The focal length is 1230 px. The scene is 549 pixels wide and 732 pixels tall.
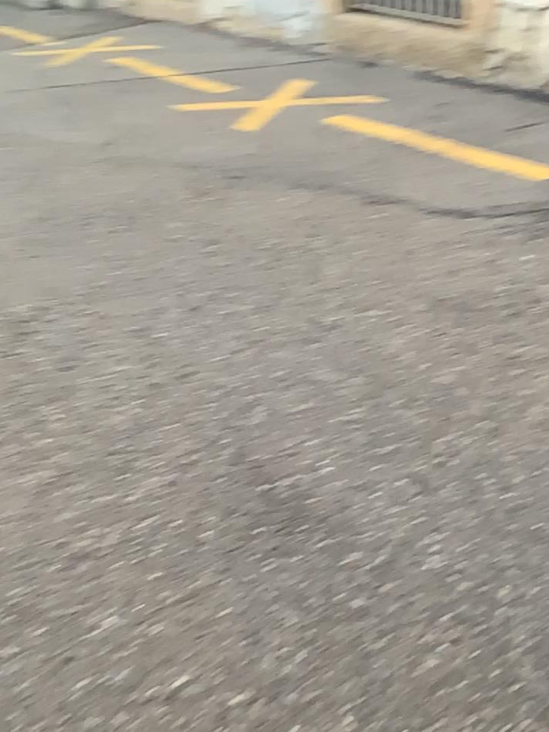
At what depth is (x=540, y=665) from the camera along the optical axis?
2.05 metres

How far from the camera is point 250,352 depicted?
3476 millimetres

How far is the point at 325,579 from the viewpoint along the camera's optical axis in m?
2.38

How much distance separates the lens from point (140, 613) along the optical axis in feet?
7.70

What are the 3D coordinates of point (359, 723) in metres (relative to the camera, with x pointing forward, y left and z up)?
(1.98, -0.14, -0.58)

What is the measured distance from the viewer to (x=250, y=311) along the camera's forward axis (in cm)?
377

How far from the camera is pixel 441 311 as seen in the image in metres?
3.58

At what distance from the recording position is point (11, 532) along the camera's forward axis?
2.70 meters

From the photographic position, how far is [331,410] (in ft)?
10.1

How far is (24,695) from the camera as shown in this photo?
2156 millimetres
